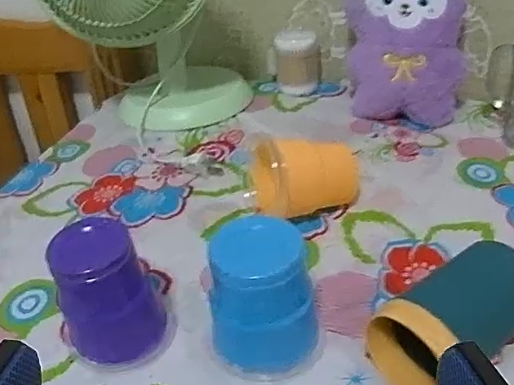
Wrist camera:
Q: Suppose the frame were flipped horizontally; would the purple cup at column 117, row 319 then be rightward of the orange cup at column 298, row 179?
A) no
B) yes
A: B)
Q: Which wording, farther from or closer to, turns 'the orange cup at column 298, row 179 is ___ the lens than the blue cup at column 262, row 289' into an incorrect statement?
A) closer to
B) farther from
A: A)
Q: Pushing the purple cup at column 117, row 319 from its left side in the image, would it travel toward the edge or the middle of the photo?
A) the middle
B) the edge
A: A)
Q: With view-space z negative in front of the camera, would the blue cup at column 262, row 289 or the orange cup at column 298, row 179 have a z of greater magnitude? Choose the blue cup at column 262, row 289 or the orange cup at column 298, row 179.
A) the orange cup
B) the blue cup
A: A)
